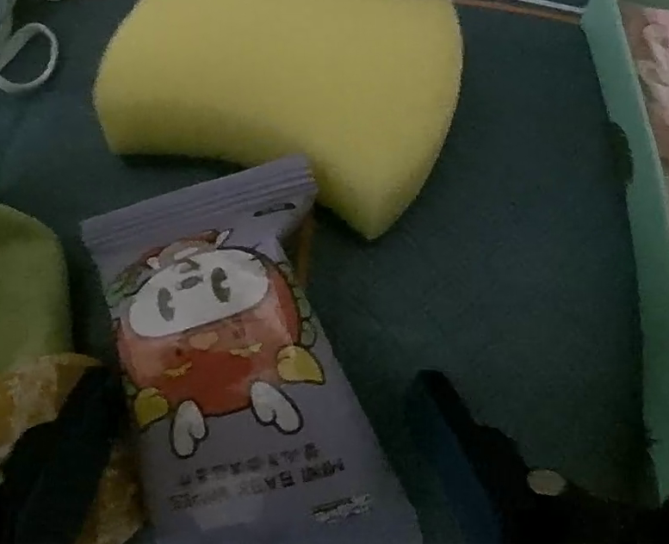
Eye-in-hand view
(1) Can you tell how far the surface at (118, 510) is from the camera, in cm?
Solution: 10.6 cm
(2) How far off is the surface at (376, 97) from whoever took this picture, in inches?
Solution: 4.9 in
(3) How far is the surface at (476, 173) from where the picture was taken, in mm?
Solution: 152 mm
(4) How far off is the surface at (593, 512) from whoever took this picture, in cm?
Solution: 7.2 cm
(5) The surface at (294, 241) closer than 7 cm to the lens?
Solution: no
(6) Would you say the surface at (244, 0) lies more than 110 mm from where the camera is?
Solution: yes
